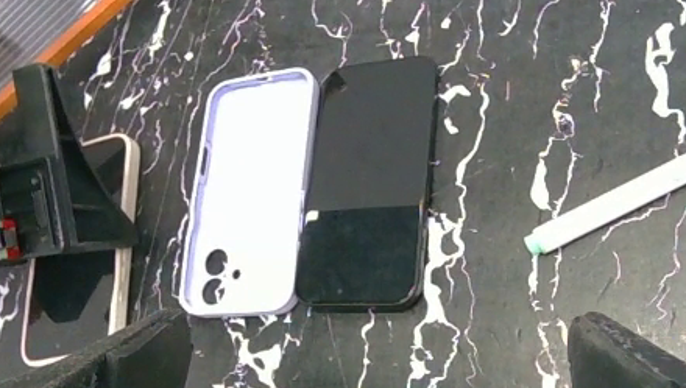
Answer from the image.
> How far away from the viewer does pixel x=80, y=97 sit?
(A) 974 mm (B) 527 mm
(B) 527 mm
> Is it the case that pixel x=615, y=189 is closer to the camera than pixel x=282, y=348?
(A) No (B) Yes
(B) Yes
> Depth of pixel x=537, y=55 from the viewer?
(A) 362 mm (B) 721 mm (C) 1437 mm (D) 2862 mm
(A) 362 mm
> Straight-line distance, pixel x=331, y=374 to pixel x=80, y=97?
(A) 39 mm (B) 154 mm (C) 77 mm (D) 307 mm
(D) 307 mm
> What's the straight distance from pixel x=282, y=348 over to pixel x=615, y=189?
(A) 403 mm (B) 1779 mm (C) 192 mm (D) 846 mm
(C) 192 mm
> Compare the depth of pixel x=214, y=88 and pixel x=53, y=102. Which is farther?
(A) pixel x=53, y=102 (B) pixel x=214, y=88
(B) pixel x=214, y=88
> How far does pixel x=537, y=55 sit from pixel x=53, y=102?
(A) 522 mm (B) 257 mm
(B) 257 mm
